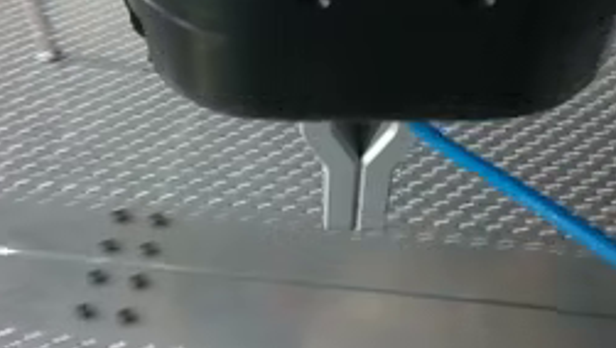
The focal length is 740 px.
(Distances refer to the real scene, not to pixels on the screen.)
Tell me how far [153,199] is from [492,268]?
0.879ft

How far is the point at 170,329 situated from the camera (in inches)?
20.15

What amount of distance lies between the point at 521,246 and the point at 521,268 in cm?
2.2

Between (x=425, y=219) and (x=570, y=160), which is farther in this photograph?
(x=570, y=160)

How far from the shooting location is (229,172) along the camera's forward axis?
0.619 metres

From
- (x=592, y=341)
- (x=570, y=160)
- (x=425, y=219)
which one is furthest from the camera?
(x=570, y=160)

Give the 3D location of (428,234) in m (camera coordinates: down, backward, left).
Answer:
(0.046, -0.573, -0.092)

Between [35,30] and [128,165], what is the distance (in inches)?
9.03

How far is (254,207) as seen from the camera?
591 millimetres

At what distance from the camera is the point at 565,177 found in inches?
24.26

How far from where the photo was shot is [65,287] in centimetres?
53.6

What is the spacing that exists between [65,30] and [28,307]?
0.339 m

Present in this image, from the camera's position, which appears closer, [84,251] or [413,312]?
[413,312]

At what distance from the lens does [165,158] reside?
0.631m

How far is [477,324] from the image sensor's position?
0.516 meters

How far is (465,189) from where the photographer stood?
1.991ft

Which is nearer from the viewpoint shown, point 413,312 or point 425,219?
point 413,312

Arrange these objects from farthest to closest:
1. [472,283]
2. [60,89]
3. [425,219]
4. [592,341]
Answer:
[60,89] → [425,219] → [472,283] → [592,341]

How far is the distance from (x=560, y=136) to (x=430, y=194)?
0.457ft

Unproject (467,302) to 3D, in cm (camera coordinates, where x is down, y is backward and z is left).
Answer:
(9.1, -53.0, -11.3)

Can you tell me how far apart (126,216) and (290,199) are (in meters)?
0.130

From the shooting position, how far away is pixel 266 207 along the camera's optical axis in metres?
0.591

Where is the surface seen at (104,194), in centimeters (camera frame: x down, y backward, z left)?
(1.7, -60.0, 16.4)
